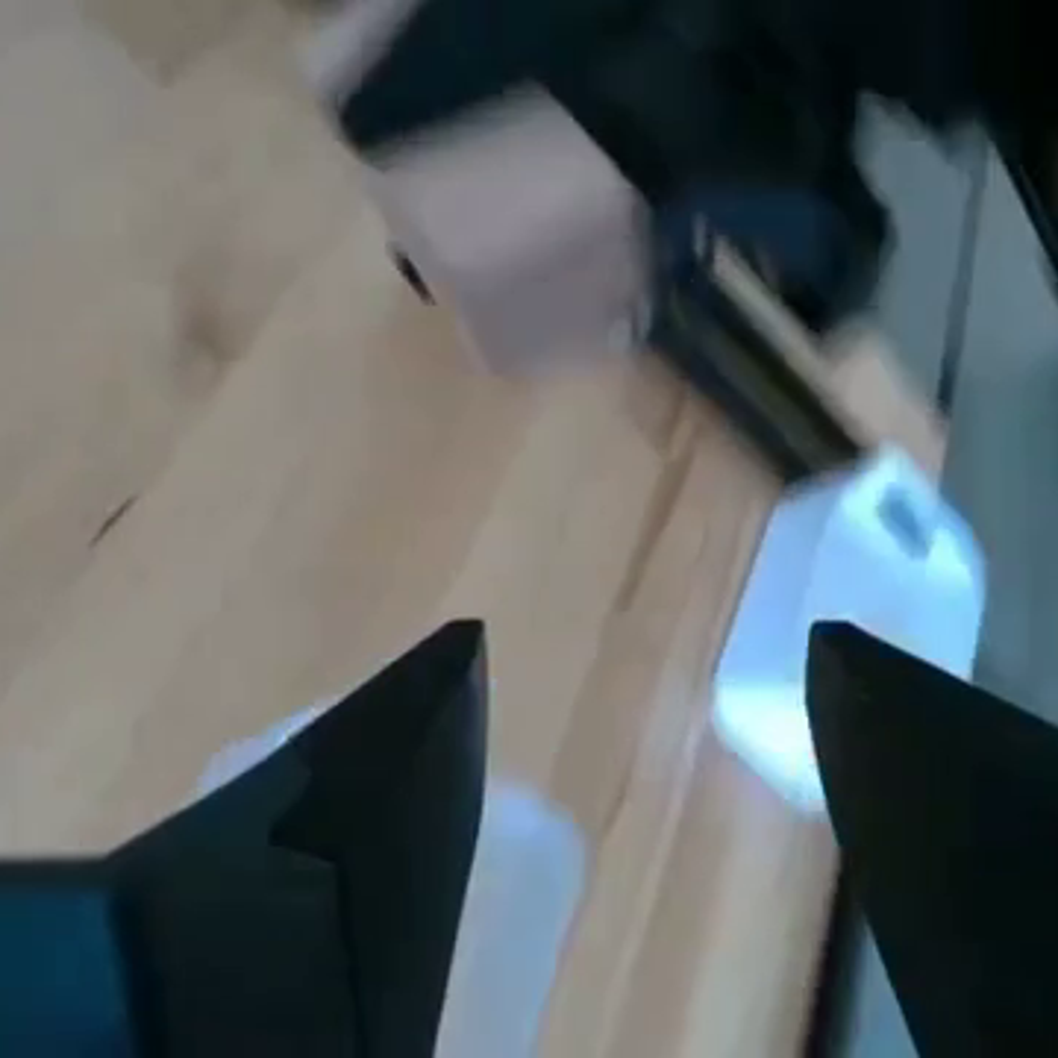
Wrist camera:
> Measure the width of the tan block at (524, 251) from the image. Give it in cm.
About 3.4 centimeters, judging by the image.
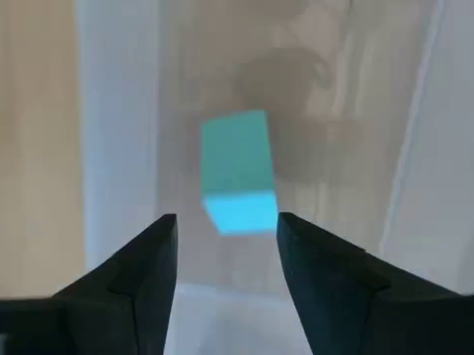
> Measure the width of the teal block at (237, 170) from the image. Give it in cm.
About 2.9 centimeters, judging by the image.
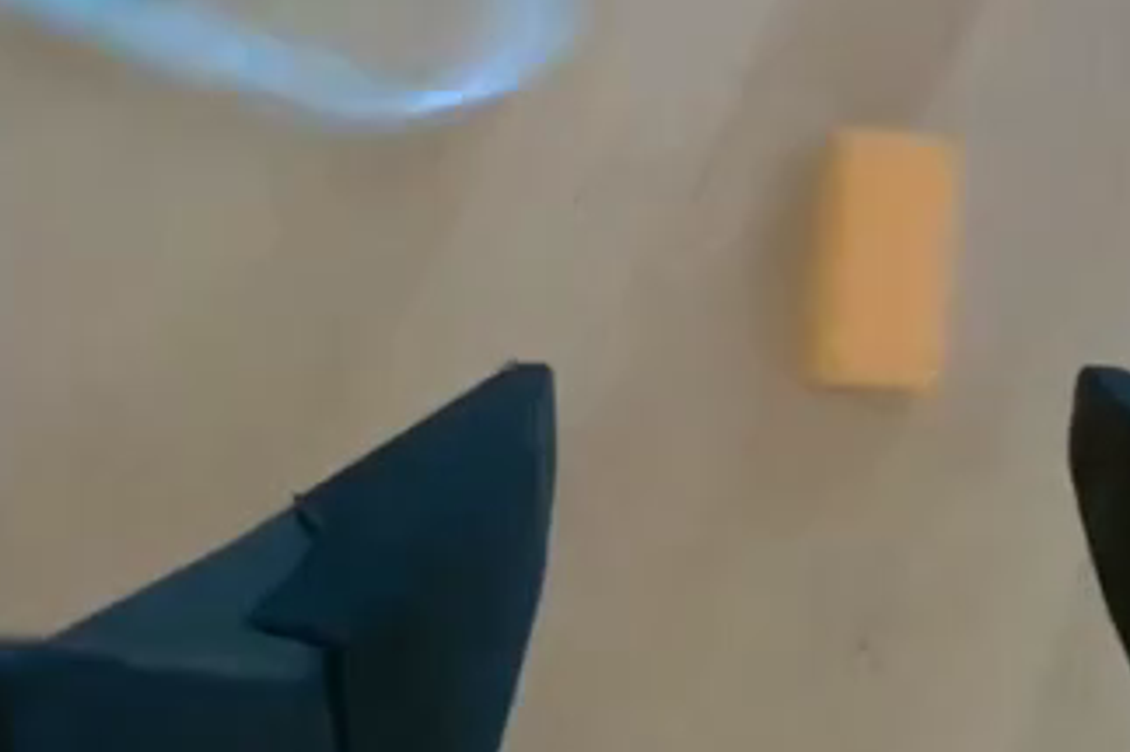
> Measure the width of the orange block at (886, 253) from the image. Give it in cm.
About 3.7 centimeters, judging by the image.
